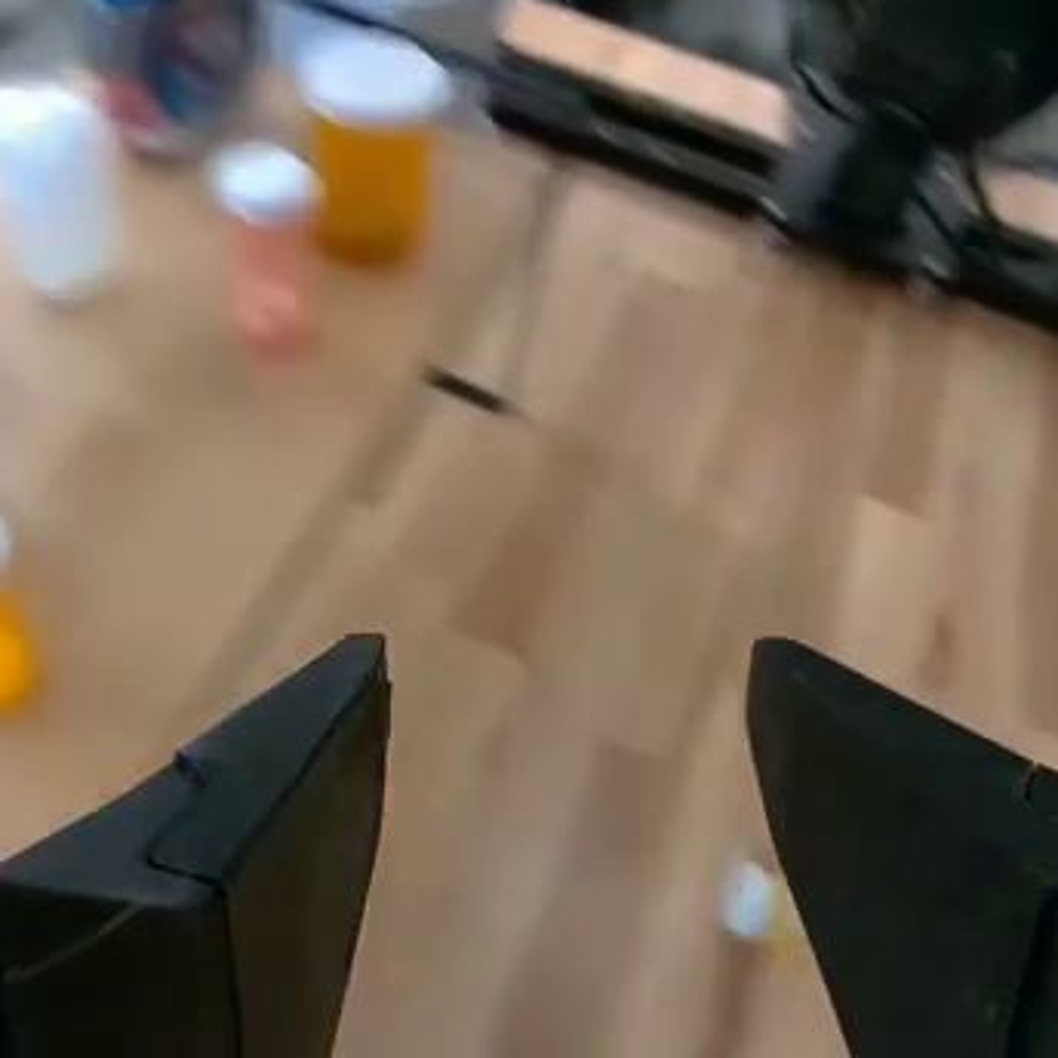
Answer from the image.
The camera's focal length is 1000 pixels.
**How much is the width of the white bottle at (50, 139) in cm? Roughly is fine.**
4

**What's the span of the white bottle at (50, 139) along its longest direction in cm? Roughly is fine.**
6

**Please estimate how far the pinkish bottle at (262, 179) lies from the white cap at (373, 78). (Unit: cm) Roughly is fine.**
6

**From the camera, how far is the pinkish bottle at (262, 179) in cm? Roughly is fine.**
29

